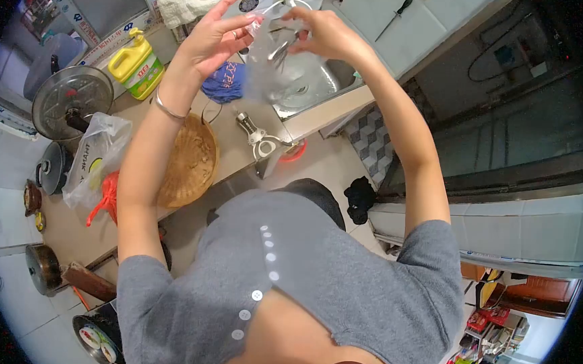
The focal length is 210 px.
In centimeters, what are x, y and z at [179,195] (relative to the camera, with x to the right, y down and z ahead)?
(-32.1, 4.1, 53.4)

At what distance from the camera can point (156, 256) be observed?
230mm

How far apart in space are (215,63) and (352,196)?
1.38 m

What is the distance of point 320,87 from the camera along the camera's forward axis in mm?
843

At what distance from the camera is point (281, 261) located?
0.716ft

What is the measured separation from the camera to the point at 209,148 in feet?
1.85

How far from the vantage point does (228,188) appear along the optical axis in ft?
4.46

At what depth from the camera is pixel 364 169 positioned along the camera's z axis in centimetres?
149.4

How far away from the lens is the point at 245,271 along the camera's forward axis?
19.8 centimetres

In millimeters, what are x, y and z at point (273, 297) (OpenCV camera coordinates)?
(-18, 123, 196)

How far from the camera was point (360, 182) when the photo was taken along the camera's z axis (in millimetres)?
1494

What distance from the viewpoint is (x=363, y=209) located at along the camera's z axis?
4.793 ft

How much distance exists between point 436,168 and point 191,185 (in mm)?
585

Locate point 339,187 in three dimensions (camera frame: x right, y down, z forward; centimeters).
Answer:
(34.6, 4.2, 145.5)
